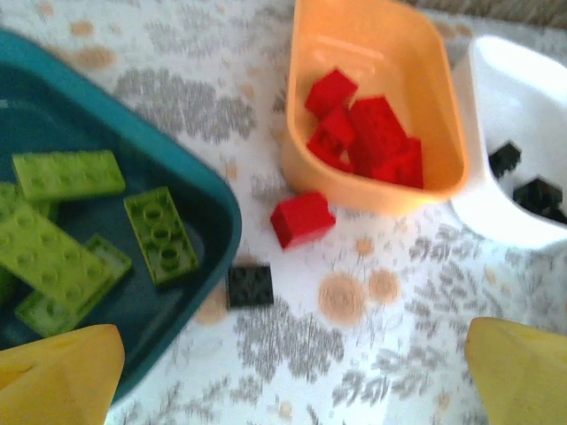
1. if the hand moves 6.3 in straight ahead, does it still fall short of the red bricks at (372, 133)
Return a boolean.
true
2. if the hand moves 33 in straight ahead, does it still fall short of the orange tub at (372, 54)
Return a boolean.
false
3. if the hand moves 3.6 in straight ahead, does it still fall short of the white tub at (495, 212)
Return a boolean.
true
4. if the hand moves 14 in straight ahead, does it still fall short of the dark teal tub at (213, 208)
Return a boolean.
false
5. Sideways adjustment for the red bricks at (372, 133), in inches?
right: 2.8
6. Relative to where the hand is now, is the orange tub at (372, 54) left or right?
right
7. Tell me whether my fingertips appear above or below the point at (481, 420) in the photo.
above
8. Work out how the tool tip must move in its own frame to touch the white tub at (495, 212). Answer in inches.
right: 7.2, then down: 2.4, then forward: 8.1
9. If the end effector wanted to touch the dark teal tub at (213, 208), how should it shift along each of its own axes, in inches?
left: 2.1, then down: 1.2, then forward: 5.9
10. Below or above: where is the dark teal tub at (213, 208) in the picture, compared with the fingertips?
above
